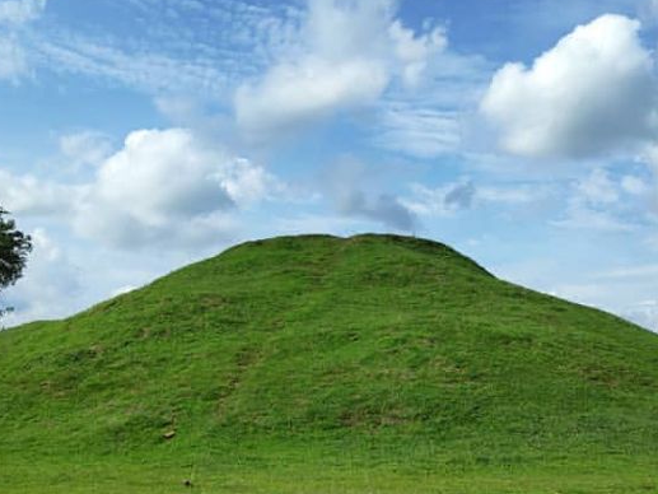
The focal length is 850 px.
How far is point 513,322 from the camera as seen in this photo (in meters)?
38.4

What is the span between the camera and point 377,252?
49759 mm

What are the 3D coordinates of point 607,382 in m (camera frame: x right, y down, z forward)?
(10.37, 5.02, 32.41)

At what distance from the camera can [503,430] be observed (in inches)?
1064

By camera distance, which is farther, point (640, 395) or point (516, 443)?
point (640, 395)

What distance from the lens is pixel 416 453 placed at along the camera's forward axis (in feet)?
81.2

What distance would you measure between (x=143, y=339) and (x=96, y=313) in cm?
613

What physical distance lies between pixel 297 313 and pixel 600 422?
15.4 metres

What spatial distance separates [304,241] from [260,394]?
2267 centimetres

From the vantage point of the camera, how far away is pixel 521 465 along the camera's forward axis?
23.8 m

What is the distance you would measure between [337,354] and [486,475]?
12.5 meters

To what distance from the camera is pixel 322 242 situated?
171 feet

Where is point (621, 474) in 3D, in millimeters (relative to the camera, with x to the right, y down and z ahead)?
(7470, 5778, 22434)

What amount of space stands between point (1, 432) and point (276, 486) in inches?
551

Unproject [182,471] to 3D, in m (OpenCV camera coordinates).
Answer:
(-3.81, 5.81, 22.63)

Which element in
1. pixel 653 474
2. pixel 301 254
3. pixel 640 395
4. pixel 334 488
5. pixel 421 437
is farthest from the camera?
pixel 301 254

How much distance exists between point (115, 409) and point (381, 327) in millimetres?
11821

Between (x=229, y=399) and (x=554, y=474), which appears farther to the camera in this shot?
(x=229, y=399)

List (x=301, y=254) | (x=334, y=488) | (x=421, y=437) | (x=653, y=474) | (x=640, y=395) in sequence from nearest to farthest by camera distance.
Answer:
(x=334, y=488) → (x=653, y=474) → (x=421, y=437) → (x=640, y=395) → (x=301, y=254)

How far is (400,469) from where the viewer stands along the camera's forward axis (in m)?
22.8

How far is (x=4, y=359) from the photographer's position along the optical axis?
37.5 m

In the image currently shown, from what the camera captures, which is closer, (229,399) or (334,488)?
(334,488)

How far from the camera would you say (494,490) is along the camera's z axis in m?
18.6
